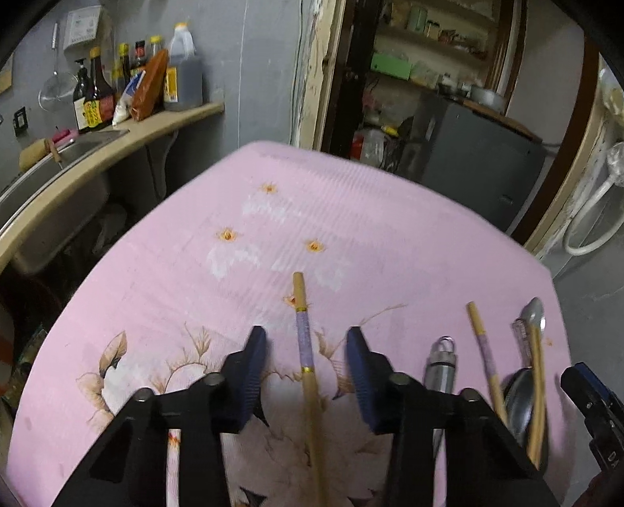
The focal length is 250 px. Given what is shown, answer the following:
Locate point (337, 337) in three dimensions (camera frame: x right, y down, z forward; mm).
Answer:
(15, 49, 139)

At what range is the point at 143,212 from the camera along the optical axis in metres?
0.674

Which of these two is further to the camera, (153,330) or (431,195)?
(431,195)

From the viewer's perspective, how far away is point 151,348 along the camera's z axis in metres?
0.114

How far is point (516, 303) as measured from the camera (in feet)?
0.588

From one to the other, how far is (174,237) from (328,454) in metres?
0.179

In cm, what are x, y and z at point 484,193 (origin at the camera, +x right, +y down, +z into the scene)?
(67.3, -24.6, 76.5)

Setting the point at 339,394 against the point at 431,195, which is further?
the point at 431,195

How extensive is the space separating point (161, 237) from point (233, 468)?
0.550 ft

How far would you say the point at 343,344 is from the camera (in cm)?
13.6

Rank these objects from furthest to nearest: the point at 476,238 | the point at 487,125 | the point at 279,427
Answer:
the point at 487,125 → the point at 476,238 → the point at 279,427

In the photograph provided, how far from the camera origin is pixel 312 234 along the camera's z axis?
0.193 meters

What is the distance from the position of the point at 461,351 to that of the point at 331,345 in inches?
3.79

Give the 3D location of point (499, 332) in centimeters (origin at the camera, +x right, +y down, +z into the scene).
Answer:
(15.9, 6.3, 15.4)

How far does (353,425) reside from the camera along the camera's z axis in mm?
103

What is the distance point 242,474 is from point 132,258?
164 mm

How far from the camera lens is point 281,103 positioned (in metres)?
0.492

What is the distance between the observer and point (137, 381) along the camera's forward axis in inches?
3.86

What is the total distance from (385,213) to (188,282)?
179 mm

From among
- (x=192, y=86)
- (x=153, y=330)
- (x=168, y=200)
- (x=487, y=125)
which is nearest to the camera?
(x=153, y=330)

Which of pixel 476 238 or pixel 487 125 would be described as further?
pixel 487 125

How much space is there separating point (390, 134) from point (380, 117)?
243 mm

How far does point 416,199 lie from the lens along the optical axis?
0.247 m
